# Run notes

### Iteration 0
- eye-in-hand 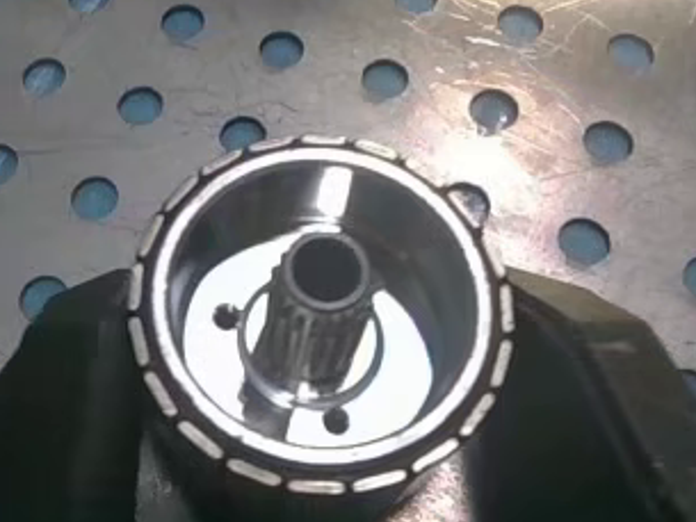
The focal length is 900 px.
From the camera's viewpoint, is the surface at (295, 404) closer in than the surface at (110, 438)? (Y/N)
N

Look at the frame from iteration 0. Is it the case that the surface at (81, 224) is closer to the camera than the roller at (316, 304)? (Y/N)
N

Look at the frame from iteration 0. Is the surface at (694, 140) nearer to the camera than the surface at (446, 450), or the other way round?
It looks like the surface at (446, 450) is nearer.


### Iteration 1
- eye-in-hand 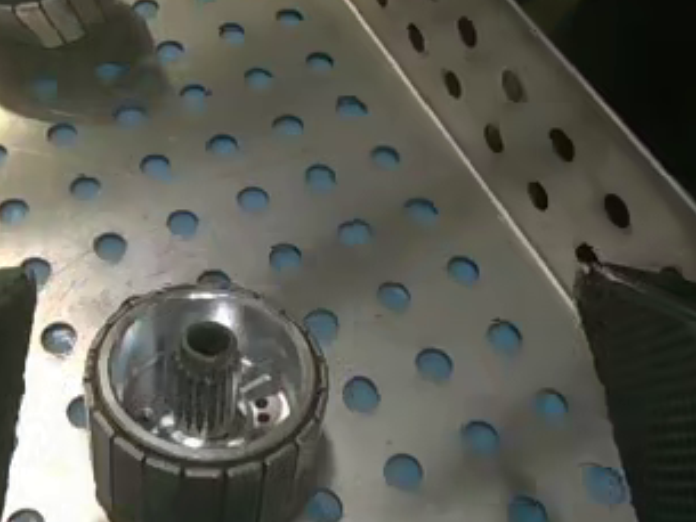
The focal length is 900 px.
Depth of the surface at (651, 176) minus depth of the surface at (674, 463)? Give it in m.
The gap is 0.066 m.


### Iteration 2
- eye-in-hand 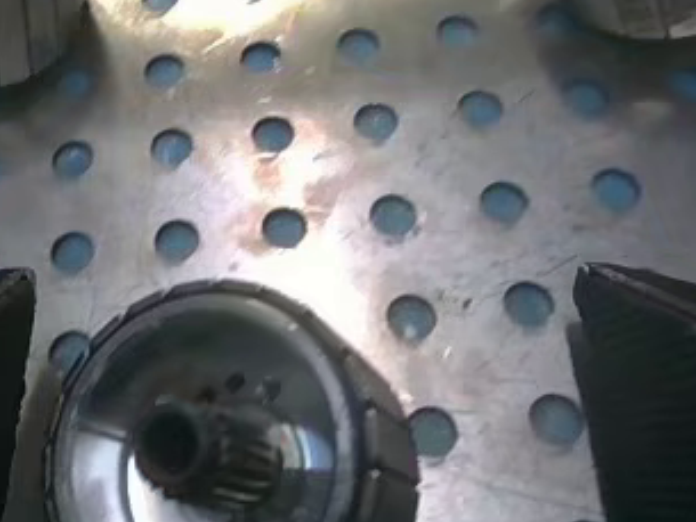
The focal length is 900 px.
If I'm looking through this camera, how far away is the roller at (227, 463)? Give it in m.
About 0.090 m from the camera.


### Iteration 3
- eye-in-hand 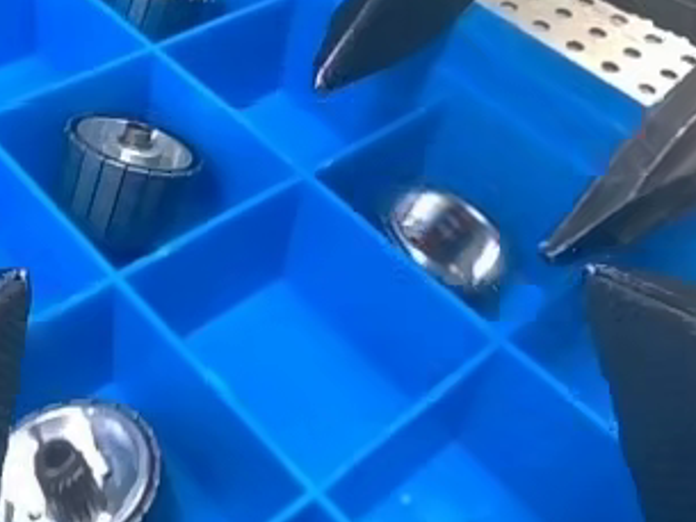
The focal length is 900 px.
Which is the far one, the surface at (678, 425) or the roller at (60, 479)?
It would be the roller at (60, 479).

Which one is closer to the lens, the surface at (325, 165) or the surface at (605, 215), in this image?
Pretty sure it's the surface at (605, 215).

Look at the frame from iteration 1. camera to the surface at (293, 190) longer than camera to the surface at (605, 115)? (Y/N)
Y

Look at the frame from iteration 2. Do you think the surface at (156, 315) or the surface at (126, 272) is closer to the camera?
The surface at (156, 315) is the nearer one.

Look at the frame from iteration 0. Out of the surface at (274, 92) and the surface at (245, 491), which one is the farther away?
The surface at (274, 92), by depth.

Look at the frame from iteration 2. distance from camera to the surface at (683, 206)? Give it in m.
0.128 m, roughly.

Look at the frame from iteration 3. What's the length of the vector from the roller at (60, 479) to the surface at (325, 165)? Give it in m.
Best guess: 0.095 m.

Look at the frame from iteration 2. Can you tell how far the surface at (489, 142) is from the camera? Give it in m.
That's 0.133 m.

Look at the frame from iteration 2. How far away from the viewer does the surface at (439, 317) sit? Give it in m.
The surface at (439, 317) sits about 0.121 m away.

